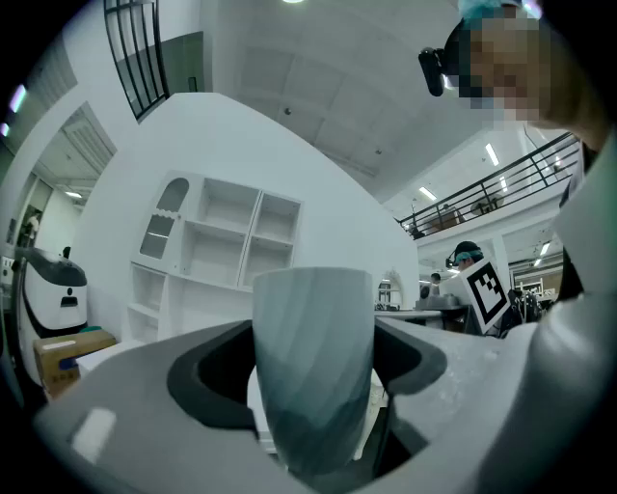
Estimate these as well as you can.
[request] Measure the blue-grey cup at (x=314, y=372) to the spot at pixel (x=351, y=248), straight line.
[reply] 1.304 metres.
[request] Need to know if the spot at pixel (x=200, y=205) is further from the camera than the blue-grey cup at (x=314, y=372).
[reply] Yes.
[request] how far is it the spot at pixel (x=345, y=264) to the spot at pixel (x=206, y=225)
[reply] 1.077 metres.
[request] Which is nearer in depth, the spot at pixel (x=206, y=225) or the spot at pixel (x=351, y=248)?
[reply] The spot at pixel (x=206, y=225).
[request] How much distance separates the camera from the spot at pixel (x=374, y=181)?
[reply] 4.296 metres.
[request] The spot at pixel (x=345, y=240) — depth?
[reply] 1.308 metres.
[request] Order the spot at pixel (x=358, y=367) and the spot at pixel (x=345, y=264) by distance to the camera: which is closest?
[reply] The spot at pixel (x=358, y=367).
